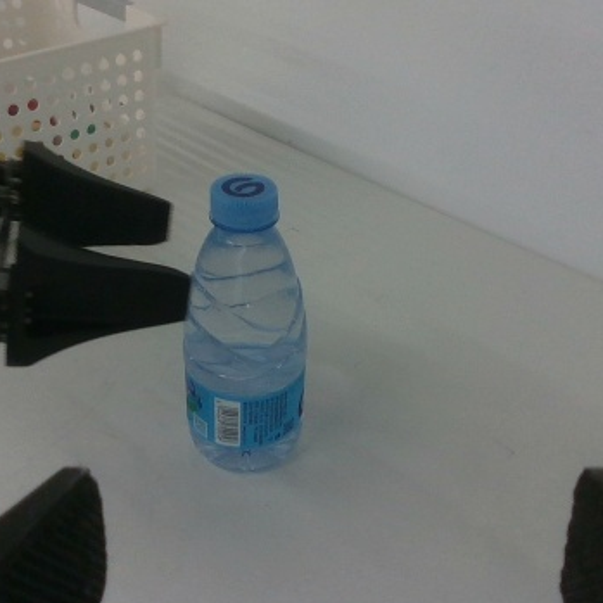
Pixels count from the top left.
(1) Do you know how far the fingertips are from the blue cap seen at (242,190)? Measure in millimeters.
Solution: 246
